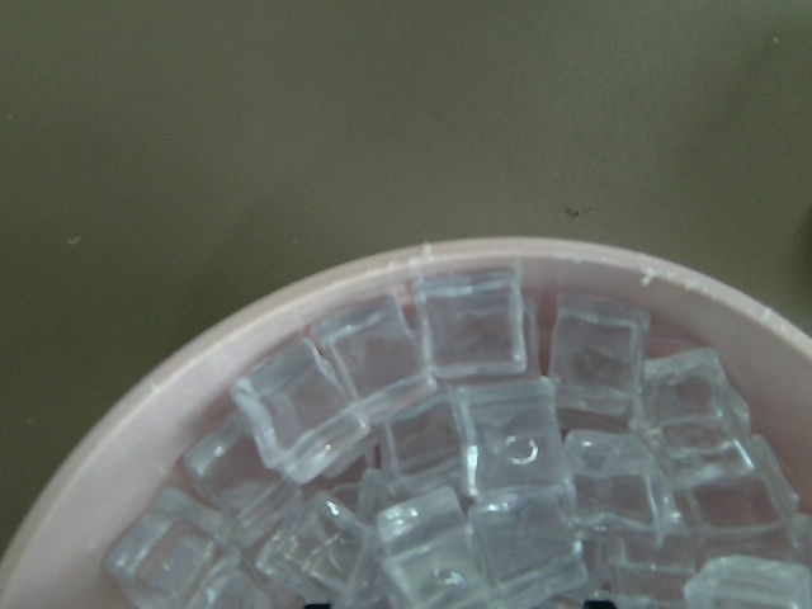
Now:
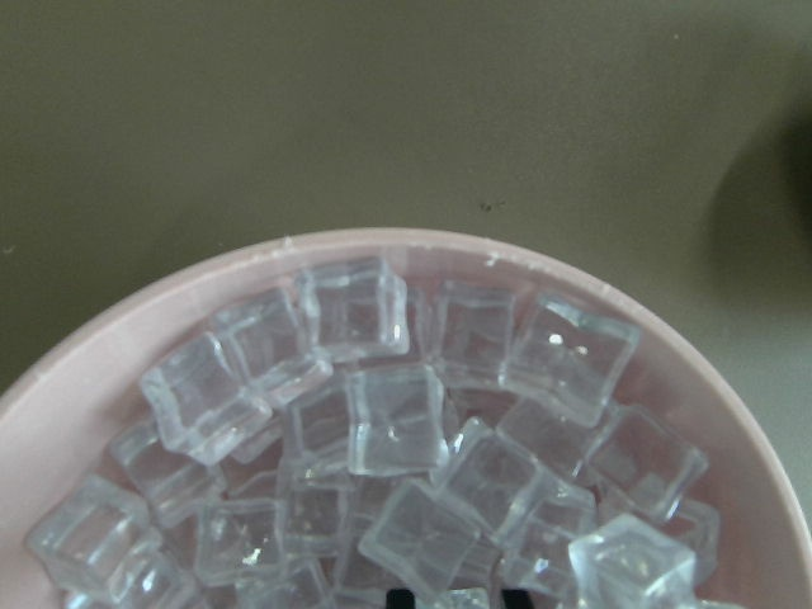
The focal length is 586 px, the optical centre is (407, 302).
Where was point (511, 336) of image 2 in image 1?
[641, 357]
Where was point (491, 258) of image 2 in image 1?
[646, 275]
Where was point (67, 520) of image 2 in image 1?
[147, 539]
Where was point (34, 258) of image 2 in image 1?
[99, 250]
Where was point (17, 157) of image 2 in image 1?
[83, 143]
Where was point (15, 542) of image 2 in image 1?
[95, 563]
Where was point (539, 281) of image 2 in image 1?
[691, 301]
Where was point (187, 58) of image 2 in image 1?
[265, 45]
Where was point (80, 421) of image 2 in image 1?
[170, 434]
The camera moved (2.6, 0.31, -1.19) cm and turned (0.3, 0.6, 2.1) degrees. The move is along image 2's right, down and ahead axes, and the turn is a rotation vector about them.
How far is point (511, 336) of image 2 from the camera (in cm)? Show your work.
Match in image 1: (641, 357)
Lens distortion: small
Without the rotation = (641, 357) rotated by (-0.3, -0.6, -2.1) degrees = (636, 351)
Shift in x = 636 - 511 = 125 px
Pixels from centre = 636 - 407 = 229 px
Depth = (focal length * move right - pixels from centre * move ahead) / shift = (586 * 2.6 - 229 * (-1.19)) / 125 = (1523.6 - (-272.51)) / 125 = 1796.11 / 125 = 14.4 cm
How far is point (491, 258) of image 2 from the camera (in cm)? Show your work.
Match in image 1: (646, 275)
Lens distortion: small
Without the rotation = (646, 275) rotated by (-0.3, -0.6, -2.1) degrees = (638, 270)
Shift in x = 638 - 491 = 147 px
Pixels from centre = 638 - 407 = 231 px
Depth = (focal length * move right - pixels from centre * move ahead) / shift = (586 * 2.6 - 231 * (-1.19)) / 147 = (1523.6 - (-274.89)) / 147 = 1798.49 / 147 = 12.2 cm
